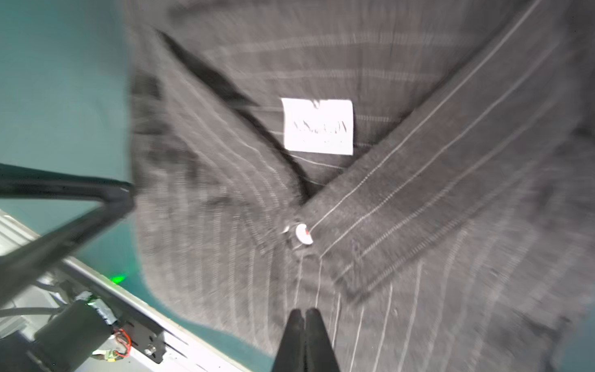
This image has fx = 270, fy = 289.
How far is the spot at column 301, row 37 away from the spot at column 238, row 333?
A: 17 centimeters
B: 25 centimeters
C: 12 centimeters
A
Tell me the distance between the camera and the spot at column 301, row 37.
A: 18 centimeters
B: 10 centimeters
C: 31 centimeters
D: 6 centimeters
B
Quick sanity check: the spot at column 238, row 333 more than 10 centimeters out from the camera?
A: No
B: Yes
B
Is the distance from the camera to the spot at column 311, row 327 smaller than the distance from the camera to the spot at column 171, row 55?
A: Yes
B: No
A
How far does the camera sit from the spot at column 391, row 168?
A: 19 centimeters
B: 11 centimeters
B
please estimate depth for the spot at column 375, row 248
A: 6 centimeters
B: 13 centimeters
B
Find the distance between the spot at column 335, row 228 and the camera.
A: 13 centimeters
B: 7 centimeters
C: 24 centimeters
A
